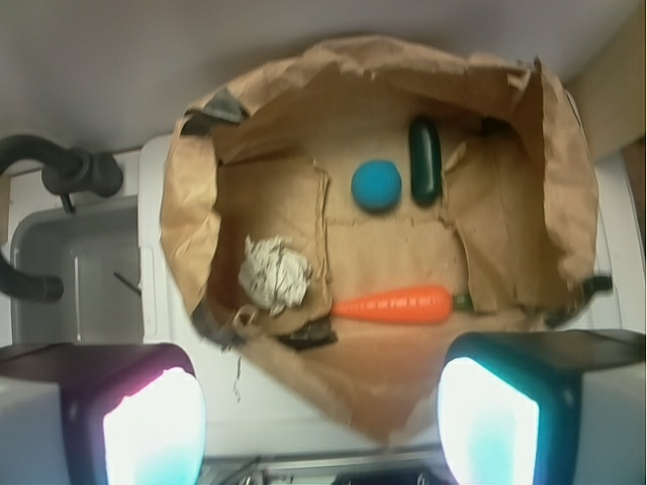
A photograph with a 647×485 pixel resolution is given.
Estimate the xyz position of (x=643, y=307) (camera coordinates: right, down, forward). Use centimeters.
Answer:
(28.4, 5.1, 25.0)

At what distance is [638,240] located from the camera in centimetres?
25.7

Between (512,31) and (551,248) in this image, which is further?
(512,31)

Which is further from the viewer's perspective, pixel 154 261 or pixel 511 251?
pixel 154 261

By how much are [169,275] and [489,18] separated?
1.047 ft

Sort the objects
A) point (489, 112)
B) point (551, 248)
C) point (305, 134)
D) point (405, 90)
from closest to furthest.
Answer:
point (551, 248), point (489, 112), point (405, 90), point (305, 134)

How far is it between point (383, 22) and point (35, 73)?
25.5 cm

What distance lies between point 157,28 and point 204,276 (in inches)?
6.61

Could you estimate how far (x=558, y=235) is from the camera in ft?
0.560

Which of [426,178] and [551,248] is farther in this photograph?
[426,178]

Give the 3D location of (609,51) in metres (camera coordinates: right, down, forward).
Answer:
(0.229, -0.149, 0.219)

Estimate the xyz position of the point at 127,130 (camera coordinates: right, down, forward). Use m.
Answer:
(-0.169, -0.110, 0.305)

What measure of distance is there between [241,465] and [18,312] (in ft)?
0.933

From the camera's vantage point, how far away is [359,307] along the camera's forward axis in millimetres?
265

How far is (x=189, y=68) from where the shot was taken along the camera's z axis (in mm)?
242

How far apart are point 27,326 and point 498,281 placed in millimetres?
467

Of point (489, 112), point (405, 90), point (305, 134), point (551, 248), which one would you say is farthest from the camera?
point (305, 134)

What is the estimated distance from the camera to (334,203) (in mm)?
289

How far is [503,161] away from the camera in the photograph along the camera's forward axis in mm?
264

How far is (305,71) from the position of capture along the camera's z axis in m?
0.199

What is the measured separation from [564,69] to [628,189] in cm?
11.8

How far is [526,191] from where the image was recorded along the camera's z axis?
25.1cm

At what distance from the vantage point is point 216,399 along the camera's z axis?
28.1cm
